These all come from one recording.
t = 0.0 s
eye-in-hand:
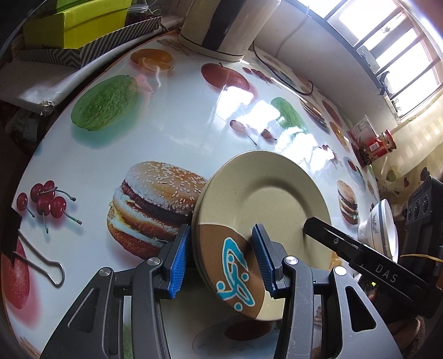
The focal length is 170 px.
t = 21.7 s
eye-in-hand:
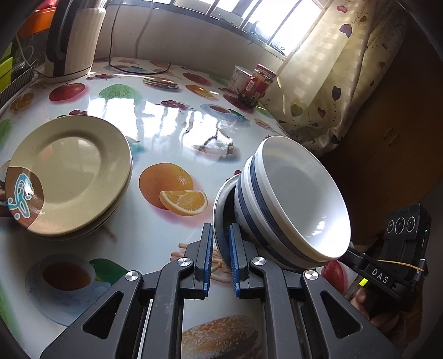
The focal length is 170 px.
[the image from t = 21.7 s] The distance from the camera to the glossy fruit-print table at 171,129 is 24.8cm.
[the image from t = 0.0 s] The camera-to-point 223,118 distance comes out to 19.0cm.
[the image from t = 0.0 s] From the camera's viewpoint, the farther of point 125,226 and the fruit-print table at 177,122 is the fruit-print table at 177,122.
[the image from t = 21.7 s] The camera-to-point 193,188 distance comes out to 20.1cm.
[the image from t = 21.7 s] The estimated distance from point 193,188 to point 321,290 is 17.2cm.
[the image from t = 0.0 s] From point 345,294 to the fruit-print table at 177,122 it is 18.9cm.
